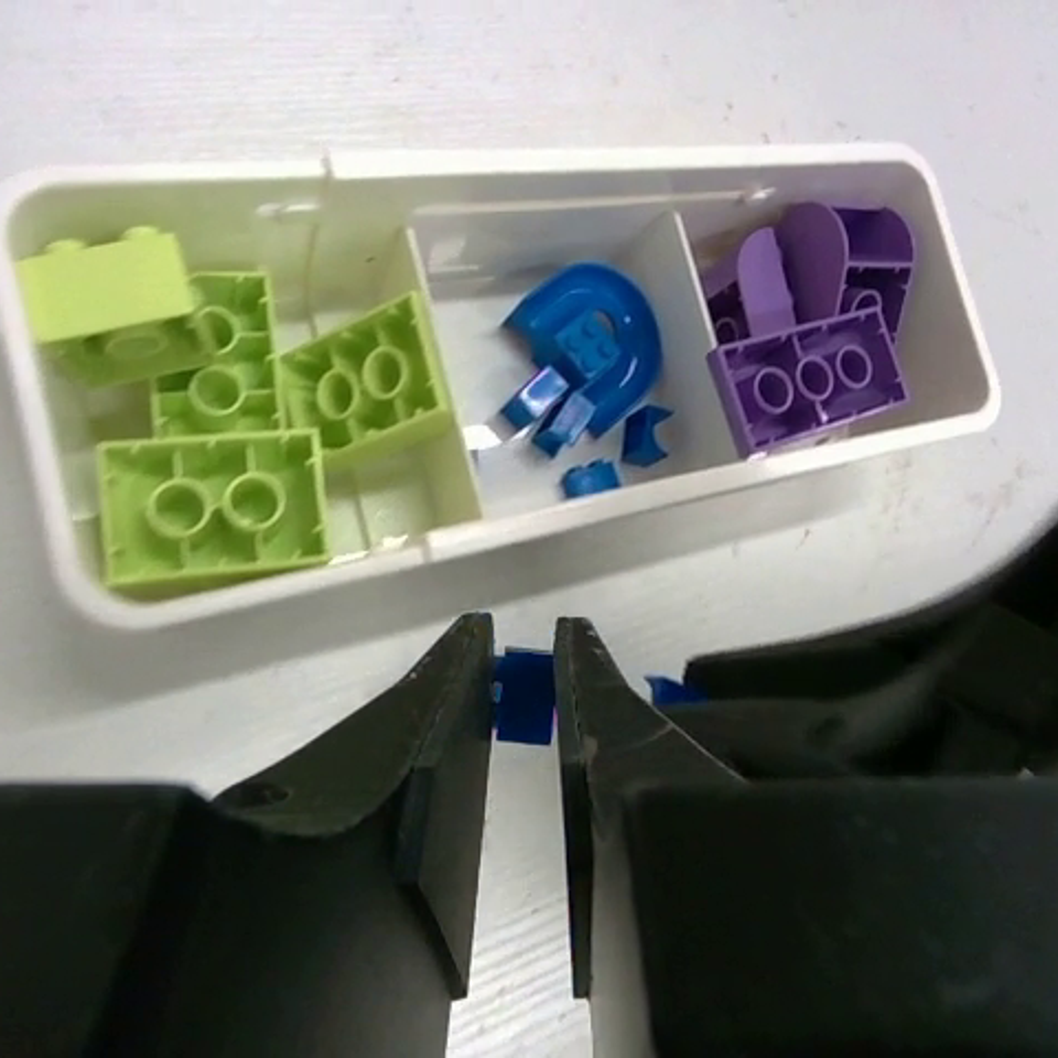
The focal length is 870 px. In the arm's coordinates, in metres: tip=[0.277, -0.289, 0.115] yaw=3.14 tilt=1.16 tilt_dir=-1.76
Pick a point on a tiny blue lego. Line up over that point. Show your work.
Tiny blue lego: pixel (525, 693)
Where the gripper would land: (537, 635)
Offset right in the picture ~ -0.002 m
Offset up in the picture ~ -0.010 m
Picture right, in the arm's axes = (cos(yaw), sin(yaw)) = (cos(3.14), sin(3.14)) = (-1.000, 0.002)
Picture up, in the arm's axes = (-sin(yaw), cos(yaw)) = (-0.002, -1.000)
Move = offset right * picture right + offset up * picture up = -0.002 * (-1.000, 0.002) + (-0.010) * (-0.002, -1.000) = (0.002, 0.010) m
Target = tip + move = (0.277, -0.289) + (0.002, 0.010) = (0.279, -0.279) m
Distance to move = sqrt(0.002**2 + 0.010**2) = 0.010 m
Lined up before the move (within 0.02 m)? 0.010 < 0.02, so yes
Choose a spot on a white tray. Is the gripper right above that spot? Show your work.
White tray: pixel (349, 232)
Where the gripper would land: (537, 635)
Offset right in the picture ~ -0.027 m
Offset up in the picture ~ 0.112 m
Picture right, in the arm's axes = (cos(yaw), sin(yaw)) = (cos(3.14), sin(3.14)) = (-1.000, 0.002)
Picture up, in the arm's axes = (-sin(yaw), cos(yaw)) = (-0.002, -1.000)
Move = offset right * picture right + offset up * picture up = -0.027 * (-1.000, 0.002) + 0.112 * (-0.002, -1.000) = (0.027, -0.112) m
Target = tip + move = (0.277, -0.289) + (0.027, -0.112) = (0.304, -0.401) m
Distance to move = sqrt(0.027**2 + (-0.112)**2) = 0.115 m
Lined up (within 0.02 m)? 0.115 >= 0.02, so no
